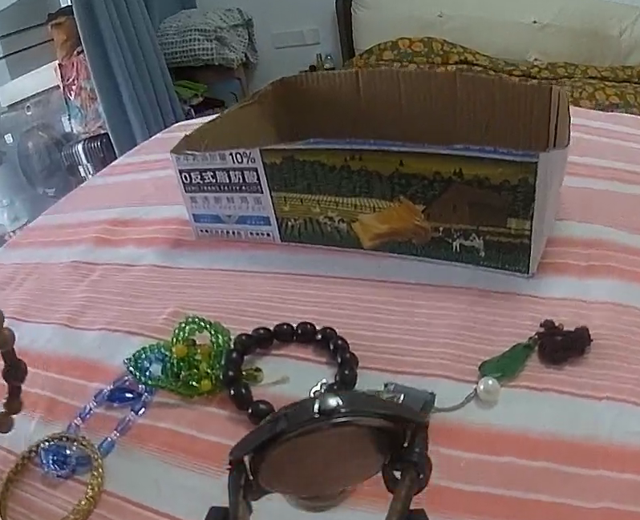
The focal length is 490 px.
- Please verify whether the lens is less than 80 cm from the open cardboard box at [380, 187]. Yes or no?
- yes
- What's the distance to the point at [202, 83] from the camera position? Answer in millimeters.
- 2353 mm
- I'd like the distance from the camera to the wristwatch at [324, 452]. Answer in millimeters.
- 103 mm
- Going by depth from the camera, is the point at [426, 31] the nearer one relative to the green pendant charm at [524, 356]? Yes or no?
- no
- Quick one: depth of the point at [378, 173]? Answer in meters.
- 0.317 m
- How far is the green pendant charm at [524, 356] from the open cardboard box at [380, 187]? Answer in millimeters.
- 143 mm
